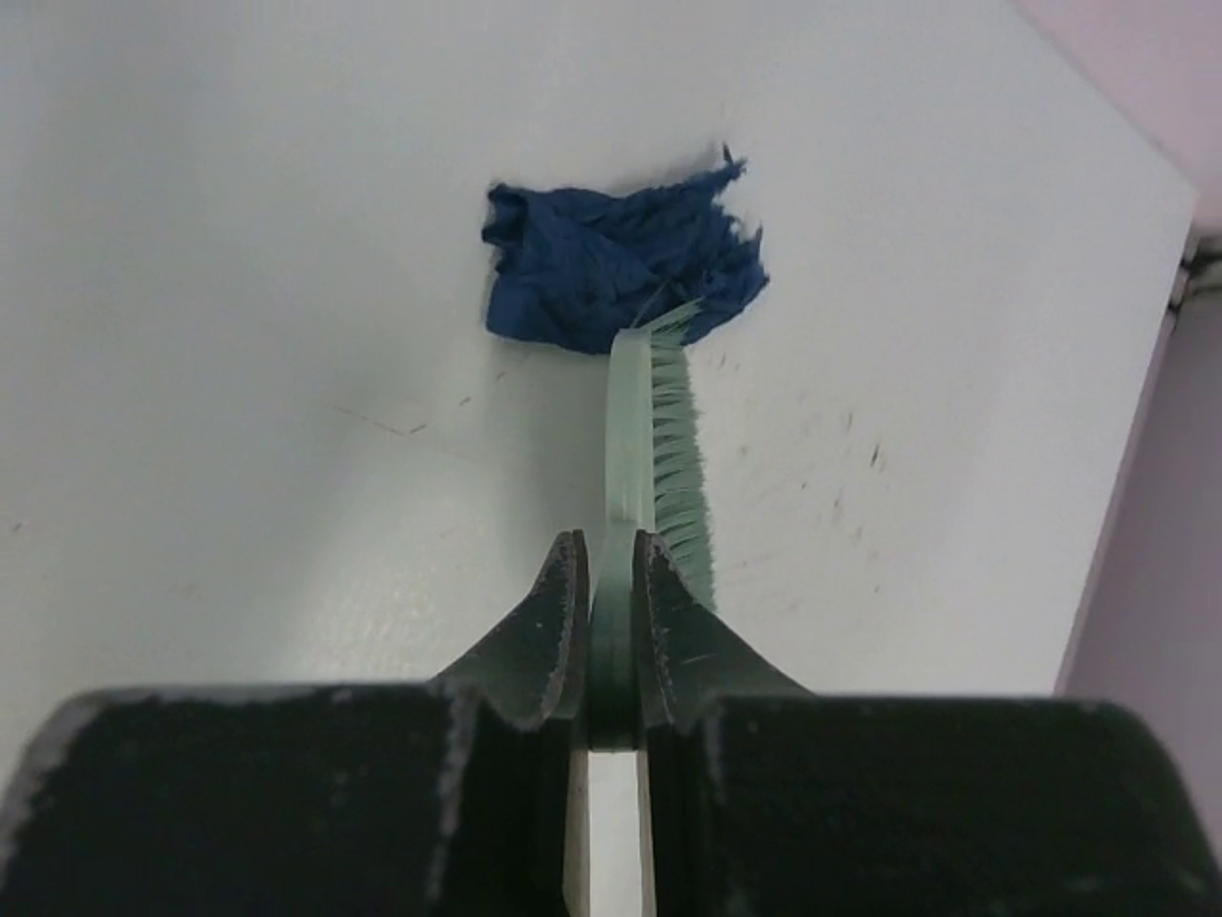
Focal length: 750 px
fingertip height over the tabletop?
12.4 cm.
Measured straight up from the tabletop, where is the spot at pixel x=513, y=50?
0.0 cm.
